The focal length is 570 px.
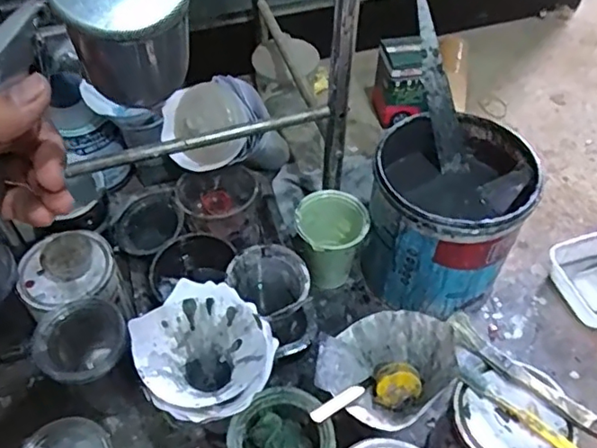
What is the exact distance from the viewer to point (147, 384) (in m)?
0.512

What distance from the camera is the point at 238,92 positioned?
0.736 meters

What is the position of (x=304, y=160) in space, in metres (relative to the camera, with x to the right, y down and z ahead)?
(0.009, -0.101, 0.903)

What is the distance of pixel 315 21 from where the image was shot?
87.5cm

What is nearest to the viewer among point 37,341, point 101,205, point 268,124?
point 37,341

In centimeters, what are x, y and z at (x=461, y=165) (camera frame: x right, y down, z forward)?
(20.0, -7.2, 70.9)

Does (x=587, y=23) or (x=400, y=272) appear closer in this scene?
(x=400, y=272)

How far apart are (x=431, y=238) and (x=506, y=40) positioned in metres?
0.605

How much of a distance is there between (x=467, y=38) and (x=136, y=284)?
72.2cm

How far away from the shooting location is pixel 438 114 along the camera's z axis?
675mm

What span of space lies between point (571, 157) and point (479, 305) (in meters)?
0.320

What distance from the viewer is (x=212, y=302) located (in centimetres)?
57.0

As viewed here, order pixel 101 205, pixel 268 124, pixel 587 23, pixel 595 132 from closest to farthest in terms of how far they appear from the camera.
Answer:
1. pixel 268 124
2. pixel 101 205
3. pixel 595 132
4. pixel 587 23

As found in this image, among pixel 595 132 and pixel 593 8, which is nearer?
pixel 595 132

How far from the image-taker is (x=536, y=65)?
101.8 centimetres

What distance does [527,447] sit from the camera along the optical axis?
0.512m

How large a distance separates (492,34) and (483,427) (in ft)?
2.518

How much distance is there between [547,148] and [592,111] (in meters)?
0.126

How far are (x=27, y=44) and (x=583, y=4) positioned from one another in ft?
3.707

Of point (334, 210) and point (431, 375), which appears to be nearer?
point (431, 375)

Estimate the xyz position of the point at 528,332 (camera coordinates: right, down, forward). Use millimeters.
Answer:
(283, 134, 716)

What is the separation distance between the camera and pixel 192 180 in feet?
2.523

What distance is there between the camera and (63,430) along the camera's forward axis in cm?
55.7
